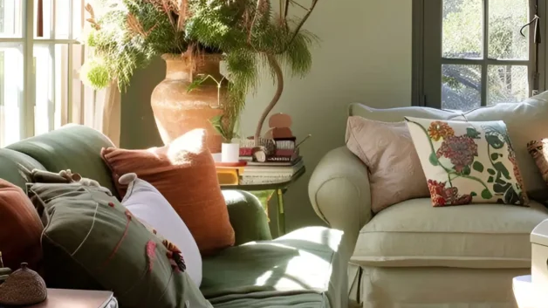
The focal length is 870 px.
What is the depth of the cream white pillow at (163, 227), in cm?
221.7
